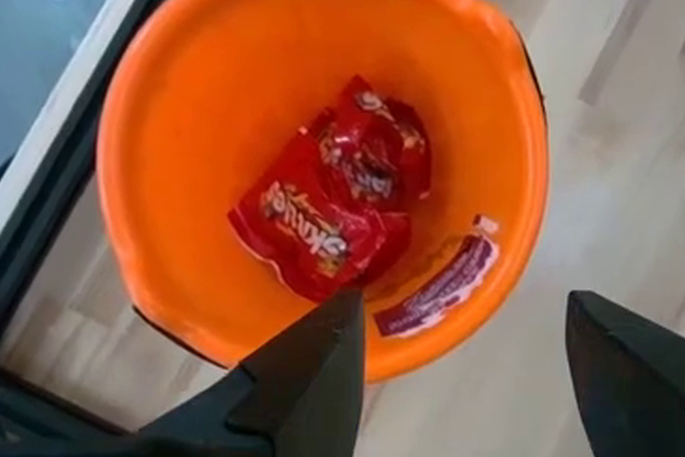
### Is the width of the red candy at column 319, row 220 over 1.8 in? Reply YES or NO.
YES.

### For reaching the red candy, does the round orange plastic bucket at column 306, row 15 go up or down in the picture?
Down.

